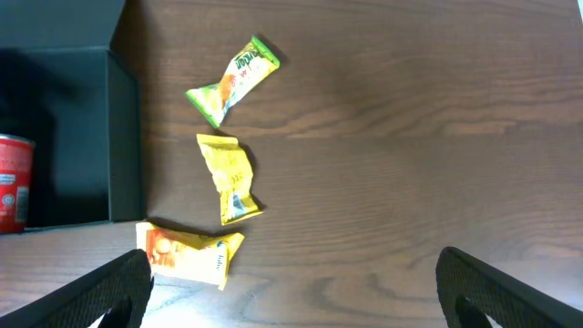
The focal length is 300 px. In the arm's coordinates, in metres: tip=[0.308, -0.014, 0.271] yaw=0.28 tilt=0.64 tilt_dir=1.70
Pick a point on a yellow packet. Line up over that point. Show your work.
Yellow packet: pixel (225, 156)
Going straight down, the gripper lands at: (263, 235)
Offset right in the picture ~ -0.048 m
Offset up in the picture ~ 0.092 m
Picture right, in the arm's axes = (cos(yaw), sin(yaw)) = (cos(0.28), sin(0.28)) = (0.961, 0.276)
Picture up, in the arm's axes = (-sin(yaw), cos(yaw)) = (-0.276, 0.961)
Move = offset right * picture right + offset up * picture up = -0.048 * (0.961, 0.276) + 0.092 * (-0.276, 0.961) = (-0.072, 0.075) m
New position = tip + move = (0.308, -0.014) + (-0.072, 0.075) = (0.236, 0.061) m
Distance to move = sqrt((-0.072)**2 + 0.075**2) = 0.104 m
Lined up before moving (within 0.02 m)? 0.104 >= 0.02, so no
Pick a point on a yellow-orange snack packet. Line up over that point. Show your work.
Yellow-orange snack packet: pixel (191, 256)
Going straight down, the gripper lands at: (263, 235)
Offset right in the picture ~ -0.079 m
Offset up in the picture ~ -0.022 m
Picture right, in the arm's axes = (cos(yaw), sin(yaw)) = (cos(0.28), sin(0.28)) = (0.961, 0.276)
Picture up, in the arm's axes = (-sin(yaw), cos(yaw)) = (-0.276, 0.961)
Move = offset right * picture right + offset up * picture up = -0.079 * (0.961, 0.276) + (-0.022) * (-0.276, 0.961) = (-0.070, -0.043) m
New position = tip + move = (0.308, -0.014) + (-0.070, -0.043) = (0.238, -0.057) m
Distance to move = sqrt((-0.070)**2 + (-0.043)**2) = 0.082 m
Lined up before moving (within 0.02 m)? 0.082 >= 0.02, so no
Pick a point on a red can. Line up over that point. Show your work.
Red can: pixel (16, 147)
Going straight down, the gripper lands at: (263, 235)
Offset right in the picture ~ -0.262 m
Offset up in the picture ~ 0.091 m
Picture right, in the arm's axes = (cos(yaw), sin(yaw)) = (cos(0.28), sin(0.28)) = (0.961, 0.276)
Picture up, in the arm's axes = (-sin(yaw), cos(yaw)) = (-0.276, 0.961)
Move = offset right * picture right + offset up * picture up = -0.262 * (0.961, 0.276) + 0.091 * (-0.276, 0.961) = (-0.277, 0.015) m
New position = tip + move = (0.308, -0.014) + (-0.277, 0.015) = (0.031, 0.001) m
Distance to move = sqrt((-0.277)**2 + 0.015**2) = 0.277 m
Lined up before moving (within 0.02 m)? 0.277 >= 0.02, so no
